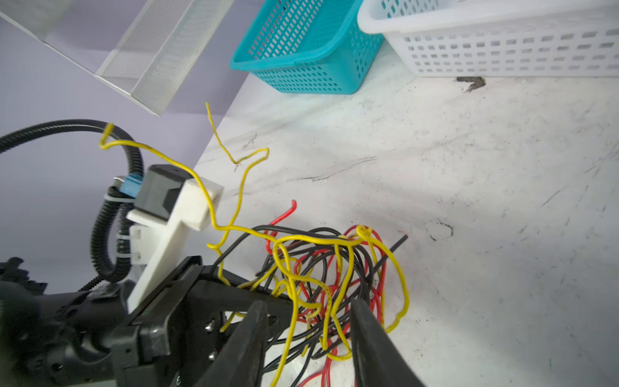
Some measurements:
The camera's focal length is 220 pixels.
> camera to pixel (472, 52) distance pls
8.0 inches
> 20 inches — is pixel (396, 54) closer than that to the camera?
Yes
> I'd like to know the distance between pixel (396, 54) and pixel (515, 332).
12.9 inches
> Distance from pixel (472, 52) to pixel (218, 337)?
12.4 inches
